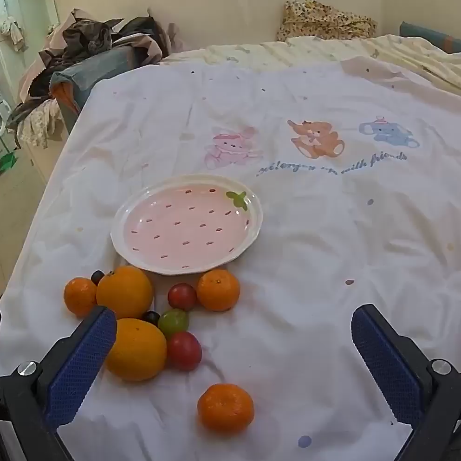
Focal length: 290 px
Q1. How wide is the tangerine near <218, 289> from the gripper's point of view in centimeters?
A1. around 4.4 centimetres

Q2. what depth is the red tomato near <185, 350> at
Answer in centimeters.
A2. around 23.3 centimetres

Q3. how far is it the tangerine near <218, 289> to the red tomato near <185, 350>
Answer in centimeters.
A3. around 7.2 centimetres

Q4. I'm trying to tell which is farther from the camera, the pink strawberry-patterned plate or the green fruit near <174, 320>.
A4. the pink strawberry-patterned plate

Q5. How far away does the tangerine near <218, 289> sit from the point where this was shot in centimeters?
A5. around 28.0 centimetres

